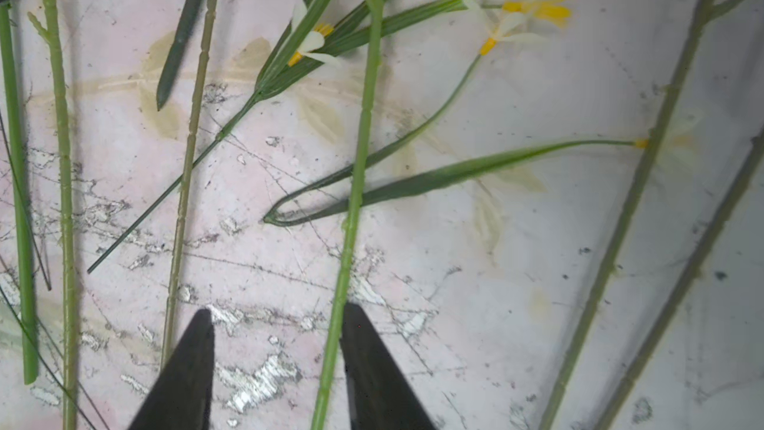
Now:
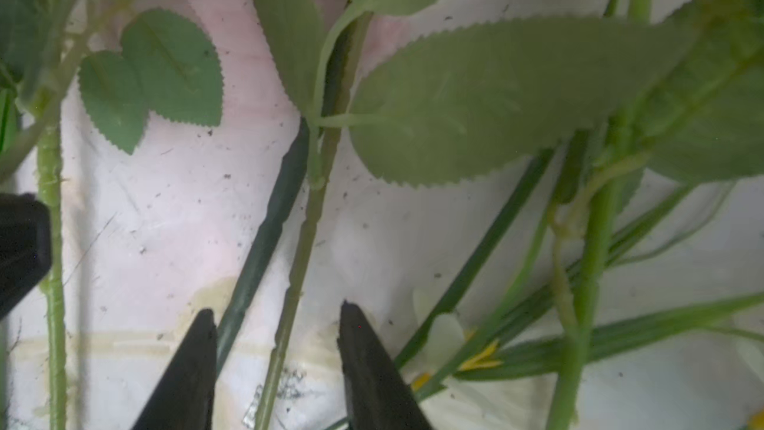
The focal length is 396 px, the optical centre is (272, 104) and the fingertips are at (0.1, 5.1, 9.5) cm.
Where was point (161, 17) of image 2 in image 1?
out of view
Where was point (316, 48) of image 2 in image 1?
out of view
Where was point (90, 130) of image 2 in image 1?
out of view
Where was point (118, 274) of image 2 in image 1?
[98, 40]
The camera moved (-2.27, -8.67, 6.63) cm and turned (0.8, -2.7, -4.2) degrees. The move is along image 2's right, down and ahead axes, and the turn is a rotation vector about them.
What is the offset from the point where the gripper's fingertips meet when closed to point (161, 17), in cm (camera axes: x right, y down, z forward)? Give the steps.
Match in image 1: out of view, so can't triangulate
Estimated depth ~ 13.0 cm
Right of the camera ~ -3.7 cm
Down from the camera ~ -2.7 cm
Offset = (right, down, depth) - fingertips = (-3.7, -2.7, 13.0) - (0.1, 5.1, 9.5) = (-3.8, -7.8, 3.5) cm
Is that point where the fingertips would close? no
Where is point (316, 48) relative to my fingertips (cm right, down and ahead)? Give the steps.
Match in image 1: out of view, so can't triangulate
Estimated depth ~ 10.4 cm
Right of the camera = (x - centre x) * depth / focal length = (316 - 272) * 10.4 / 396 = 1.2 cm
Down from the camera = (y - centre y) * depth / focal length = (48 - 104) * 10.4 / 396 = -1.5 cm
Offset = (right, down, depth) - fingertips = (1.2, -1.5, 10.4) - (0.1, 5.1, 9.5) = (1.1, -6.6, 0.9) cm
Is that point where the fingertips would close? no
